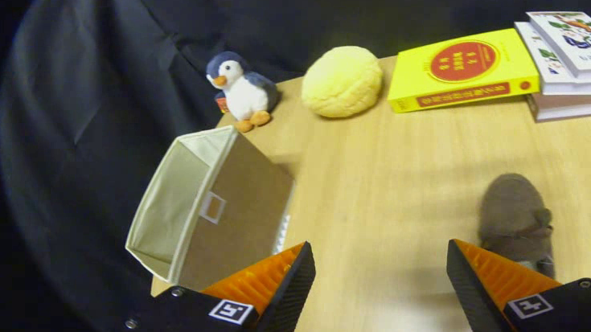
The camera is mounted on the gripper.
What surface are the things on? They are on a light wood-coloured tabletop.
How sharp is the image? Slightly soft and grainy
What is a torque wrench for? Tightening bolts to a set torque
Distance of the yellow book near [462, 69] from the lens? 351 millimetres
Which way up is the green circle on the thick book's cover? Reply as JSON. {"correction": "The circle on the thick book's cover is red, not green."}
